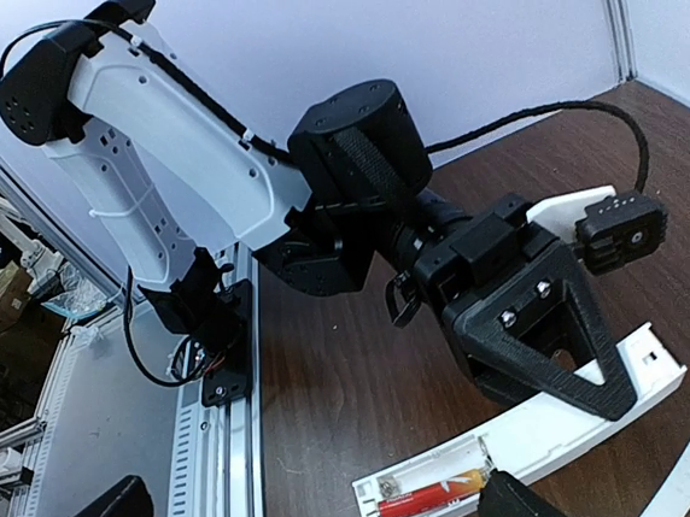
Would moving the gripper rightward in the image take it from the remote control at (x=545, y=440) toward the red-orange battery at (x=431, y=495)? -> No.
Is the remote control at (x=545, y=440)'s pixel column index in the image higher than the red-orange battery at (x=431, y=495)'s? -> Yes.
